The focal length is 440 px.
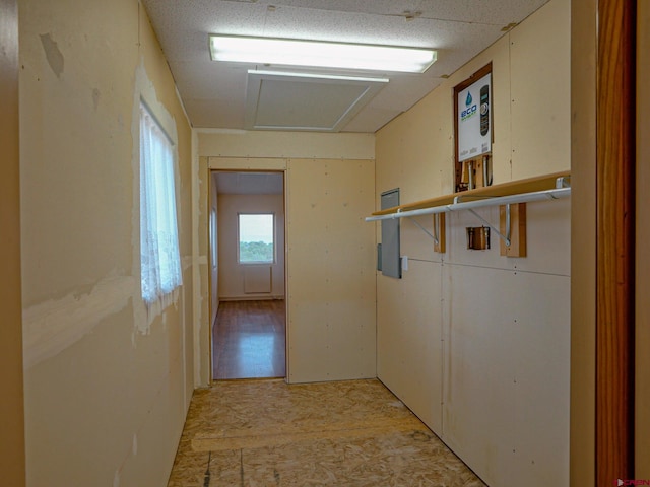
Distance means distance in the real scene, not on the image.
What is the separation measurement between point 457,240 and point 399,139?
1.40 m

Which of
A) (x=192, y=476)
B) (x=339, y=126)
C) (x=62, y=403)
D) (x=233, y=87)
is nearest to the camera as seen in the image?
(x=62, y=403)

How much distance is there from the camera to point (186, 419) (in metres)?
3.47

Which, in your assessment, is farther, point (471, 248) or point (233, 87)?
point (233, 87)

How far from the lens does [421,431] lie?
3.25 metres

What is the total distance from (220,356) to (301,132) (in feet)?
9.45

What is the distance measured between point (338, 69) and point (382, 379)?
2982 mm

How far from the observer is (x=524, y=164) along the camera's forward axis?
2217 millimetres

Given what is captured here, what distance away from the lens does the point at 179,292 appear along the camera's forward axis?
3109 millimetres

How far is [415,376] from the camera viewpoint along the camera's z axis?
354 centimetres

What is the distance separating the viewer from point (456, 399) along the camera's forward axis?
2.88 metres

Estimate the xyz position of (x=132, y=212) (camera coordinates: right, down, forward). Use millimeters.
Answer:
(-761, -122, 1732)

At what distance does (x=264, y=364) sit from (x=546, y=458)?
3456 millimetres

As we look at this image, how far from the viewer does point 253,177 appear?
26.0ft

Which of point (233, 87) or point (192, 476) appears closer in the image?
point (192, 476)

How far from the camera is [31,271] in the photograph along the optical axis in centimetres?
88

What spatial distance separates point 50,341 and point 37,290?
0.13 meters

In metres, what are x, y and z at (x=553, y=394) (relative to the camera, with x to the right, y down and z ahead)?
(1.05, 0.69, 2.02)

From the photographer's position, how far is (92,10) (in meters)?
1.29

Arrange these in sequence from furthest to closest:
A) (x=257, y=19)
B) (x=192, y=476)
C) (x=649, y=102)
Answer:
(x=192, y=476), (x=257, y=19), (x=649, y=102)

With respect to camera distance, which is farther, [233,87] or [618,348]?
[233,87]

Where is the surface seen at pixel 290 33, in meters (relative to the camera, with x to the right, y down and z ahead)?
(-0.19, -1.14, 2.39)

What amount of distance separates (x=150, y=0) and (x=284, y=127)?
221 cm
